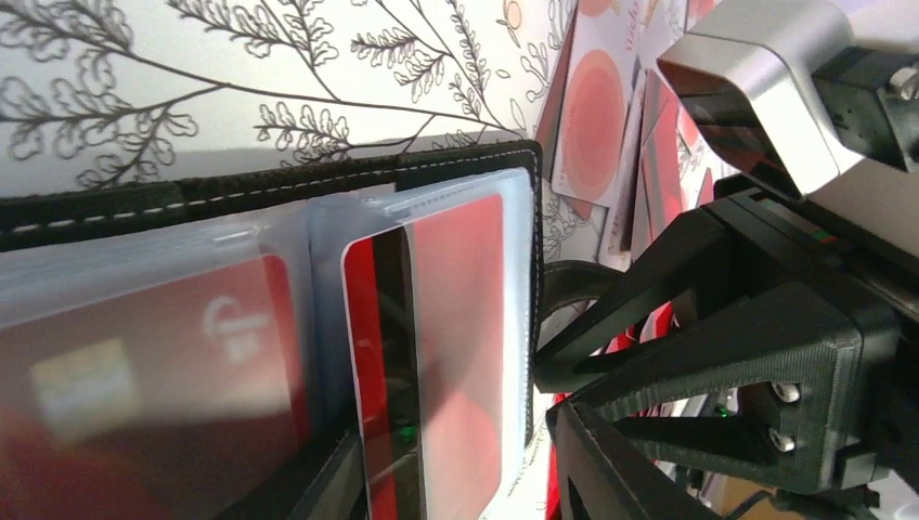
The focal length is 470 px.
Q1. Going by the picture, should the red card located at (154,421) be shifted right or left to make it less off-centre?
A: left
B: right
A1. B

Q2. With columns numbered from the left edge, is the column shift that would bring the wallet located at (241,309) to the centre negative or positive?
A: positive
B: negative
A2. A

